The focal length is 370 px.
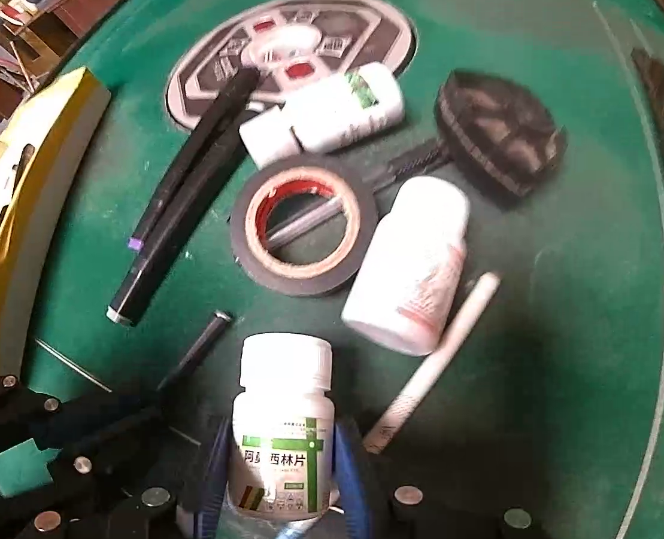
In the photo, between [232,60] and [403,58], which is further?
[232,60]

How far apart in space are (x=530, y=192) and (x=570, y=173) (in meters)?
0.03

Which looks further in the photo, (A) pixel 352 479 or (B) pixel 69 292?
(B) pixel 69 292

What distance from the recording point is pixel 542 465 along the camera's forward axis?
11.4 cm

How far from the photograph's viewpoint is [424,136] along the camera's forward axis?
0.599ft

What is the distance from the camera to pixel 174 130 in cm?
22.9

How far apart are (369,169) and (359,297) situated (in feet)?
0.27

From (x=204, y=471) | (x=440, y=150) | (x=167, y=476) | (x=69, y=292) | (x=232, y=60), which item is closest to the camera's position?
(x=204, y=471)

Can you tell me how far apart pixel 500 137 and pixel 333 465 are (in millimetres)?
144

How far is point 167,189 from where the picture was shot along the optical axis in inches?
7.34

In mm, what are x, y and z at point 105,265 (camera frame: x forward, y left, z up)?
(195, 138, 7)

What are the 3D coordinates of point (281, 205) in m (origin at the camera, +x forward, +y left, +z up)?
(0.170, 0.023, 0.030)

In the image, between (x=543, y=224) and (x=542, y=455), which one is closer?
(x=542, y=455)

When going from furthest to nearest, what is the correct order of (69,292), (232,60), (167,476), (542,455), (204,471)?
1. (232,60)
2. (69,292)
3. (167,476)
4. (542,455)
5. (204,471)

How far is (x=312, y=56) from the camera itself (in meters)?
0.23

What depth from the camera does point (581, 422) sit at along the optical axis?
4.59 inches

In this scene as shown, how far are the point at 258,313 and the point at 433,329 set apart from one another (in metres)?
0.08

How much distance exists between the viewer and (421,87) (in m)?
0.20

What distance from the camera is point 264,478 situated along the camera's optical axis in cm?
9.1

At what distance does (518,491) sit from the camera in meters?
0.11

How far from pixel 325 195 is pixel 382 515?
134 millimetres

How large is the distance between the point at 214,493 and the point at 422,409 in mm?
86

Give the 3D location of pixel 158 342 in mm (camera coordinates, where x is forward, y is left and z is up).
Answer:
(167, 87, -35)
